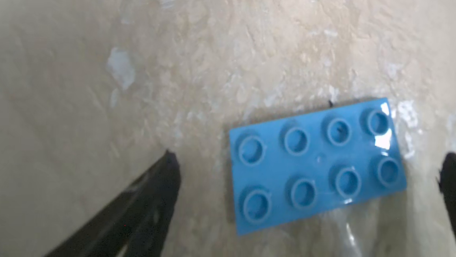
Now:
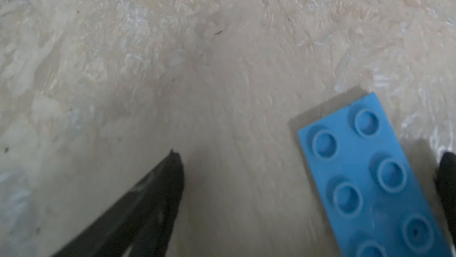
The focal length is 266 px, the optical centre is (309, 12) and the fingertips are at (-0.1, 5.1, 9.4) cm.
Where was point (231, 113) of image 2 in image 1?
[5, 79]
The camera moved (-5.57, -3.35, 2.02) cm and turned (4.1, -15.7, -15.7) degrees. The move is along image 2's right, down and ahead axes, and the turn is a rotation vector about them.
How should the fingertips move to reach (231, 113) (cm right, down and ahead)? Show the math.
Same point in image 1: (5, 79)
Lens distortion: small
Without the rotation = (5, 79) rotated by (-4.1, 15.7, 15.7) degrees = (126, 23)
Disparity in x = 126 - 231 = -105 px
Pixels from centre = 126 - 309 = -183 px
Depth = (focal length · move right - pixels from centre · move ahead) / disparity = (266 · (-5.57) - (-183) · 2.02) / (-105) = (-1481.62 - (-369.66)) / (-105) = -1111.96 / (-105) = 10.6 cm
Right of the camera ≈ -3.1 cm
Down from the camera ≈ 3.8 cm
Offset = (right, down, depth) - fingertips = (-3.1, 3.8, 10.6) - (-0.1, 5.1, 9.4) = (-3.0, -1.3, 1.2) cm
Between the fingers? no
